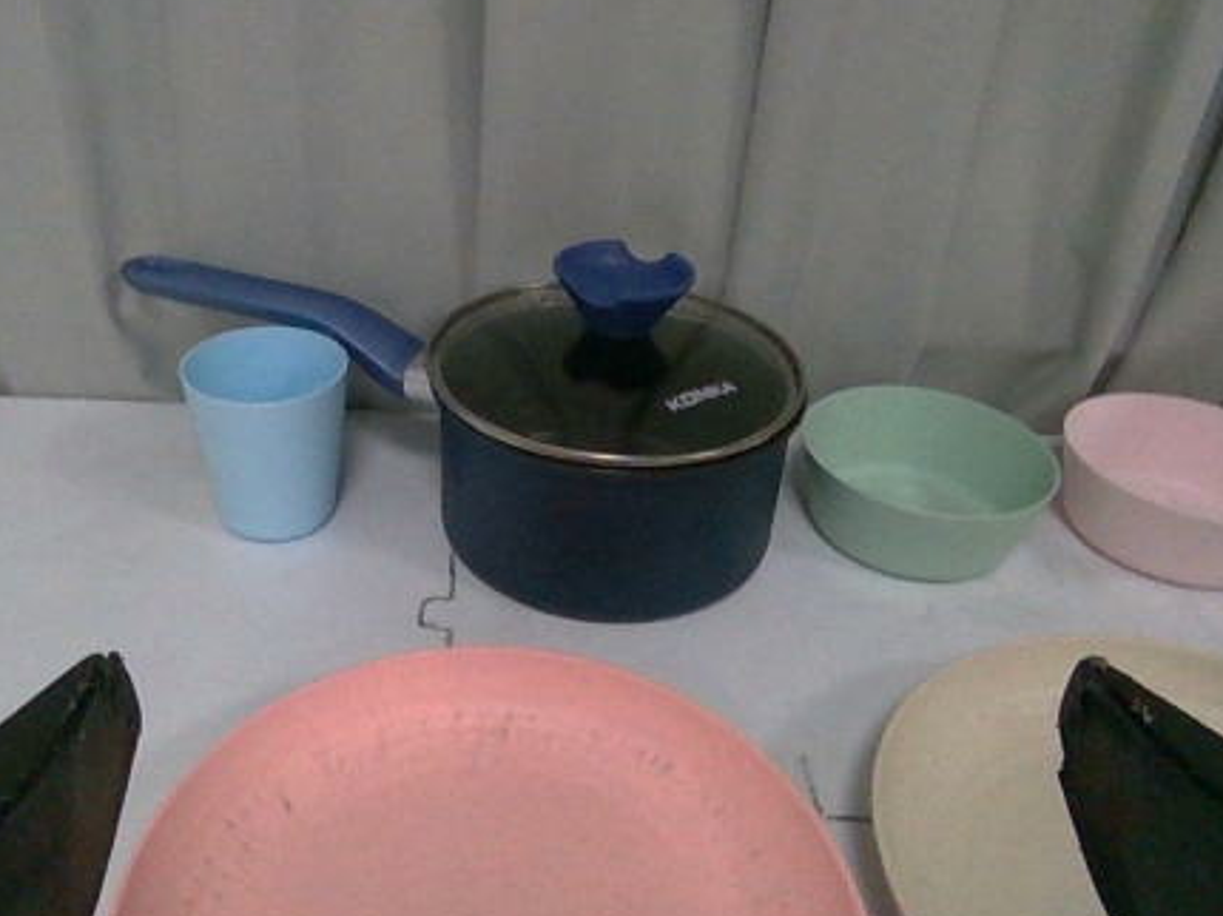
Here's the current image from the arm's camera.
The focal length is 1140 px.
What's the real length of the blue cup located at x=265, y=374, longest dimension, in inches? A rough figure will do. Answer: I'd say 4 in.
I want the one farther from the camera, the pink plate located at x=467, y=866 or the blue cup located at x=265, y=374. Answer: The blue cup is deeper.
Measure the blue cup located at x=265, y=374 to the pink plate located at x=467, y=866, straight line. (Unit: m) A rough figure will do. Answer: Somewhere around 0.26 m.
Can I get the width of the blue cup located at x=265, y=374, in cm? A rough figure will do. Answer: Just about 7 cm.
